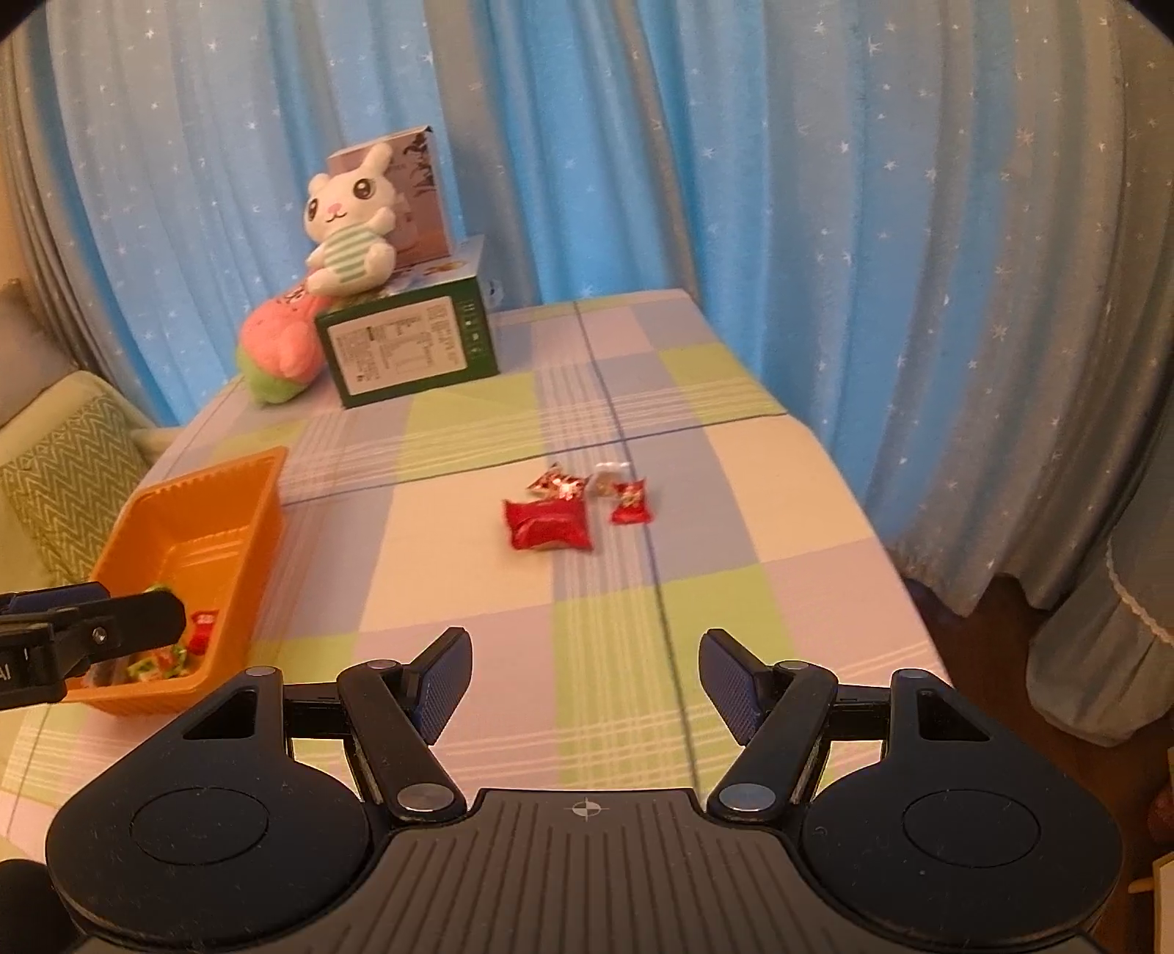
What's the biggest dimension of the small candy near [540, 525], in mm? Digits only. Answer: 57
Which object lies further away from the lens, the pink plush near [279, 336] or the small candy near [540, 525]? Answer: pink plush
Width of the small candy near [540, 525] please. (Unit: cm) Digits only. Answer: 3.5
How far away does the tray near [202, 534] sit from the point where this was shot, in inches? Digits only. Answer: 18.7
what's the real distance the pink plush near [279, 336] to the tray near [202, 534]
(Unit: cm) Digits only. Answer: 29.2
